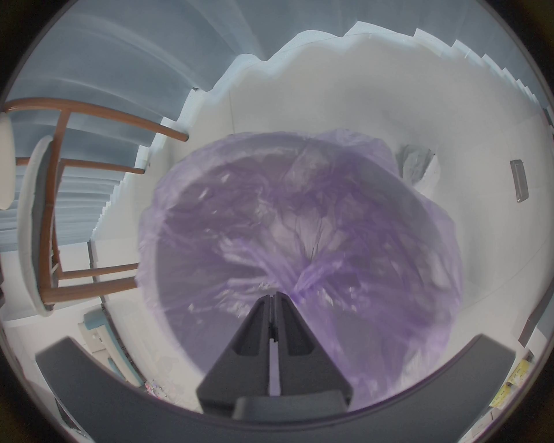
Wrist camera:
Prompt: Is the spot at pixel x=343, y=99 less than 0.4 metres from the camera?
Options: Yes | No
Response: Yes

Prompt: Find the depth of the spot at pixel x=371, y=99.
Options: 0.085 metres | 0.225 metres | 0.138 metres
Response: 0.225 metres

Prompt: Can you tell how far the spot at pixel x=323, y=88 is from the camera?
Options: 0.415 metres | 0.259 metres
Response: 0.259 metres

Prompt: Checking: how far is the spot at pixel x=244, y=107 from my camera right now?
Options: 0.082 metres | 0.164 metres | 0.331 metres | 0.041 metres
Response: 0.331 metres

